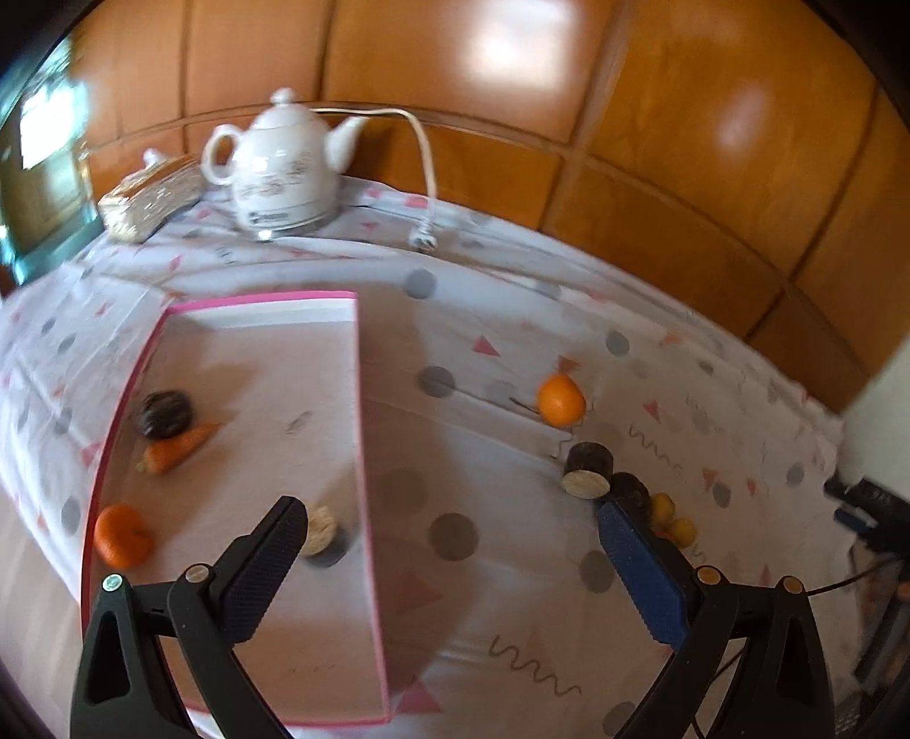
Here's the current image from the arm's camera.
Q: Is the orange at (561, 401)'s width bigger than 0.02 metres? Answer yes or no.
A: yes
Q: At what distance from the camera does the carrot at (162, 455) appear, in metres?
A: 0.17 metres
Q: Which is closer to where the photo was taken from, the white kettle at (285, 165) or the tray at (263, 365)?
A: the tray
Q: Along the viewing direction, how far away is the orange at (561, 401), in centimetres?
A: 25 centimetres
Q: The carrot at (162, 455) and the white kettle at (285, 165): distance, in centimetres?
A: 34 centimetres
